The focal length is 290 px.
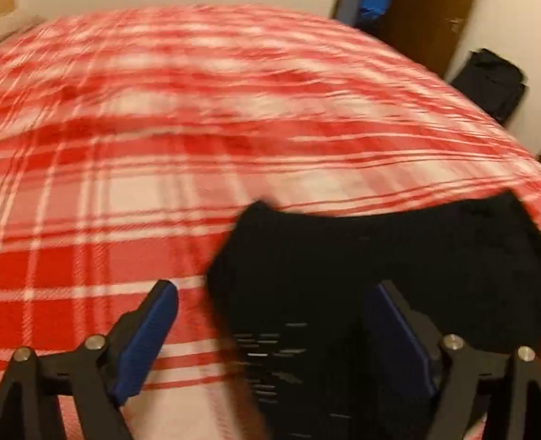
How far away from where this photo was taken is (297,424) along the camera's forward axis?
10.0 centimetres

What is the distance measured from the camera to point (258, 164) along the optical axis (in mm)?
267

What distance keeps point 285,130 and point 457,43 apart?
2621mm

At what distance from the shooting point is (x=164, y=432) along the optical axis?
0.10 meters

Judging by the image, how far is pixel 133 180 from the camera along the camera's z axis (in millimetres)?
217

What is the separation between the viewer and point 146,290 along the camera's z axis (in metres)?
0.16

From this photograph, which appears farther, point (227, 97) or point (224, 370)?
point (227, 97)

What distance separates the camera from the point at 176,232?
193 millimetres

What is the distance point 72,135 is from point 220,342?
258mm

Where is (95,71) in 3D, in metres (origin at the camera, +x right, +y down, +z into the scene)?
(-0.281, -0.233, 0.347)

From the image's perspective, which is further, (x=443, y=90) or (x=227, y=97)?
(x=443, y=90)

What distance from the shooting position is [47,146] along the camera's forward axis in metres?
0.22

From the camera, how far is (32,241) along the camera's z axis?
0.513ft

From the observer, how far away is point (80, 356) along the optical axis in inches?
2.49

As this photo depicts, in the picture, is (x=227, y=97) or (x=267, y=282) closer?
(x=267, y=282)

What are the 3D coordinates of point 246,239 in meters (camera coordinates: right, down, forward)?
(-0.015, 0.012, 0.172)

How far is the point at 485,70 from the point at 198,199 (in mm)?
2555

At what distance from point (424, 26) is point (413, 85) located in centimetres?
226.2

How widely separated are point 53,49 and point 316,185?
2.220ft

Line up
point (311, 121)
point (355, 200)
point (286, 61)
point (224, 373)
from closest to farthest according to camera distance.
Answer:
point (224, 373) → point (355, 200) → point (311, 121) → point (286, 61)

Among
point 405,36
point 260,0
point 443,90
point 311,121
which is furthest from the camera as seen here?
point 405,36

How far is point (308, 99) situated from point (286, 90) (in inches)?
1.54

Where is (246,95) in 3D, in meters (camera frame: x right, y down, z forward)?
(-0.034, -0.172, 0.370)
